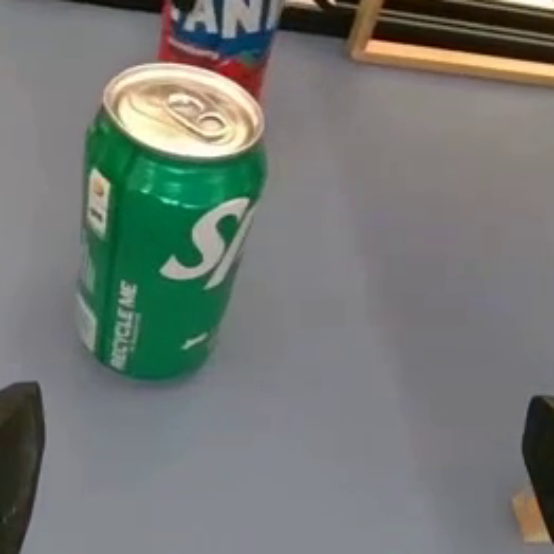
### Tell me how long the green can at (174, 157) is, end to end. (Unit: centimetres)
12.6 centimeters.

### How wide is the green can at (174, 157), for grasping purposes? (Unit: centimetres)
5.9 centimeters.

### When you look at this picture and think about how far things are from the camera, which would you say is nearer, the green can at (174, 157) or the red can at (216, 39)?
The green can.

